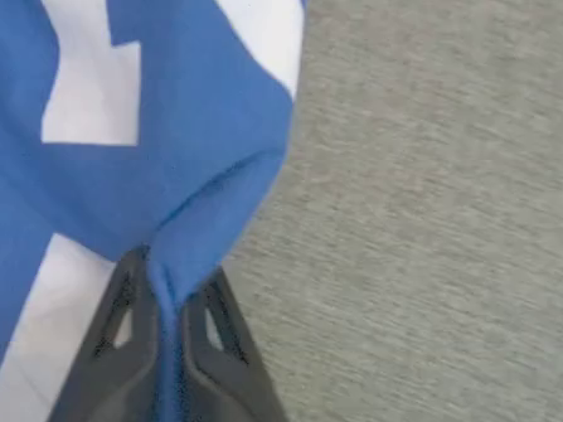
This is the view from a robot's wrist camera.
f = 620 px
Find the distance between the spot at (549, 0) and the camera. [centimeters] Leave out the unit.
15.5
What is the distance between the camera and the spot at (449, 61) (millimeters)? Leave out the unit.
150
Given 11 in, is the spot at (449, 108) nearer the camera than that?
yes
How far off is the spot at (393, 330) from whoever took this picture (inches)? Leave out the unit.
5.8
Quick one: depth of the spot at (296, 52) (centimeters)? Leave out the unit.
13.0
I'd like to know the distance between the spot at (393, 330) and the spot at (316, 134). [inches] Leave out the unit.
1.9
